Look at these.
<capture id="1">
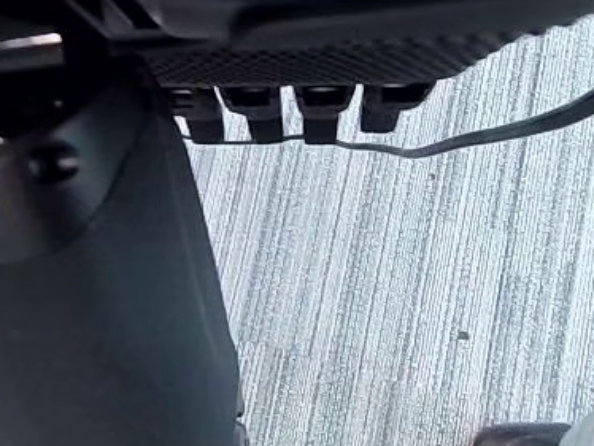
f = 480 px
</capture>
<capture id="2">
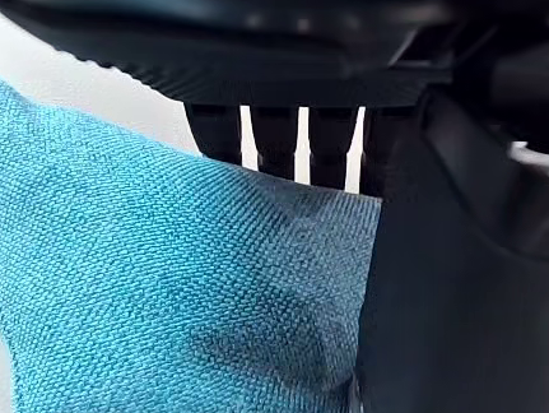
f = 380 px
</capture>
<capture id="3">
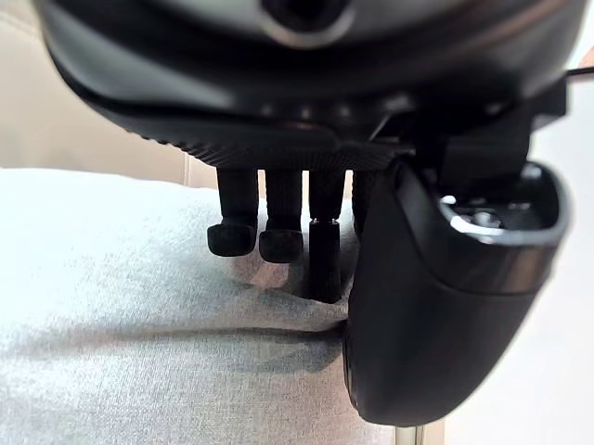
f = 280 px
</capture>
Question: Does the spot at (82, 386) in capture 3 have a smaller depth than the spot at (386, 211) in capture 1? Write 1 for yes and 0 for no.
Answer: 1

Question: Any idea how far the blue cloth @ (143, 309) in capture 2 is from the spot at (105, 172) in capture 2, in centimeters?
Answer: 4.0 centimeters

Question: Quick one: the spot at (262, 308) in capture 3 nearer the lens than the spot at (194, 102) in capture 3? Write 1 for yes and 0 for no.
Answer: 0

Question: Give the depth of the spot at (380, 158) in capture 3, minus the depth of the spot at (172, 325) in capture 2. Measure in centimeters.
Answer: -3.2 centimeters

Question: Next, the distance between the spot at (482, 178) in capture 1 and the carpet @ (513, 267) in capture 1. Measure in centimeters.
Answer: 11.3 centimeters

